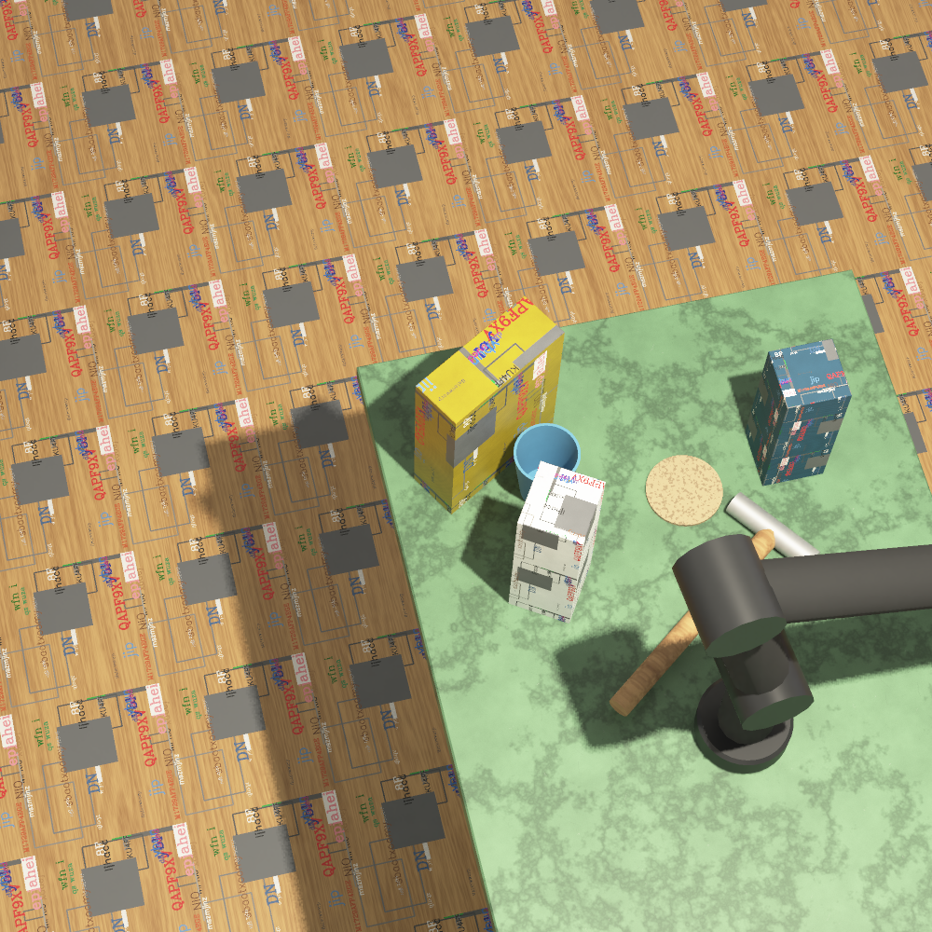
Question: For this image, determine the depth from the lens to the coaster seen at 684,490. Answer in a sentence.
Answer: I'd estimate 266cm.

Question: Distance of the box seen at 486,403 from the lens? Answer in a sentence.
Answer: I'd estimate 247cm.

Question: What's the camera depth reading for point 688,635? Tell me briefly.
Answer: Roughly 256cm.

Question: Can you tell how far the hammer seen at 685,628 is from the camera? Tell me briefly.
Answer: Roughly 257cm from the viewpoint.

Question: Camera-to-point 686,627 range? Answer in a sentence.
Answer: The depth is 257cm.

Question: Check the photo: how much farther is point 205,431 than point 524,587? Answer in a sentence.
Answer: Depth difference is 102cm.

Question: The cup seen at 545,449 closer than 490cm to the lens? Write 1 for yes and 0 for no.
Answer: 1

